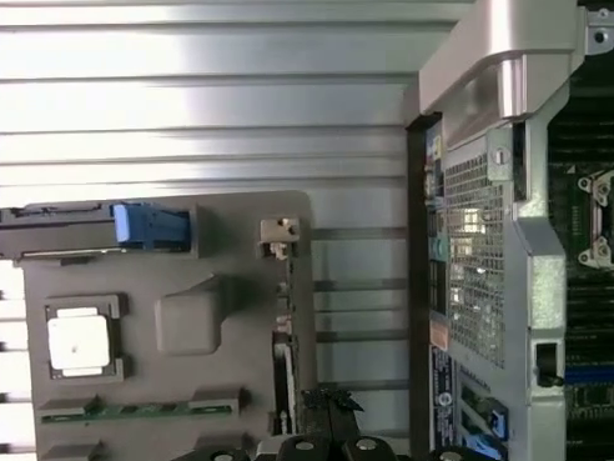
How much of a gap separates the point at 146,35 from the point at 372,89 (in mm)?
176

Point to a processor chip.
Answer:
(75, 341)

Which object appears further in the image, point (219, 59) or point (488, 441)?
point (219, 59)

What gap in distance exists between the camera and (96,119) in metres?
0.376

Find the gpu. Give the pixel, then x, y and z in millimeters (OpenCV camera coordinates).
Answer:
(282, 369), at (-15, 85, 299)

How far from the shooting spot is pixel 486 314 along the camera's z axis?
262mm

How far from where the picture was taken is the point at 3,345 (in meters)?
0.371

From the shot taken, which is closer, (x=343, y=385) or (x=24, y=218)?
(x=24, y=218)

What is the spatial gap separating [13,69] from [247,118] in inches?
7.12

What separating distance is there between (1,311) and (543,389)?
37.3 cm

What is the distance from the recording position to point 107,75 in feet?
1.233

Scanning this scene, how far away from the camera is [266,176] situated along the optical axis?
0.381 metres

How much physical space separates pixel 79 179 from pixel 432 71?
0.874 feet

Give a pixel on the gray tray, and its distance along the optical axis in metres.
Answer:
(157,269), 0.368 metres

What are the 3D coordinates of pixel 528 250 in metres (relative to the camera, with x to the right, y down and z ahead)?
(0.098, 0.009, 0.217)

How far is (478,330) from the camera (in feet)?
0.893

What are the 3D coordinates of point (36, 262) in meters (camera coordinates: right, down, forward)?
(-0.202, 0.024, 0.363)

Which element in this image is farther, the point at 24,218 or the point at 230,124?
the point at 230,124

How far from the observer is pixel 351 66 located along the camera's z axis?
15.02 inches

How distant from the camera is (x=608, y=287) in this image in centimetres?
36.8

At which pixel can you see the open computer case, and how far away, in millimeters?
(531, 264), 214 millimeters
